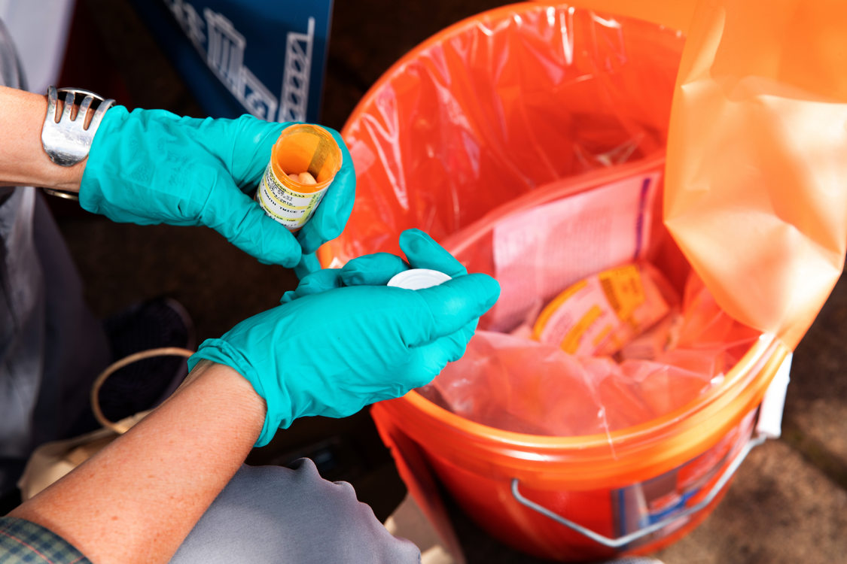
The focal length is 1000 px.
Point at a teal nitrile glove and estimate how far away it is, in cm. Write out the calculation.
Position in the image: (351, 346)
Edges: (189, 366), (496, 298)
Size in the image = √((496 − 189)² + (366 − 298)²) = 314 px
True size ≈ 18.7 cm
Depth = focal length × true size ÷ size in the image = 1000 × 18.7 ÷ 314 = 59.6 cm
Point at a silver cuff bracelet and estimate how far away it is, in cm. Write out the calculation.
Position in the image: (70, 128)
Edges: (53, 195), (81, 89)
Size in the image = √((81 − 53)² + (195 − 89)²) = 110 px
True size ≈ 7.0 cm
Depth = focal length × true size ÷ size in the image = 1000 × 7.0 ÷ 110 = 63.6 cm
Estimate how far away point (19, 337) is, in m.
0.779
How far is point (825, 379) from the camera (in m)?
0.913
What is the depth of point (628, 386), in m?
0.689
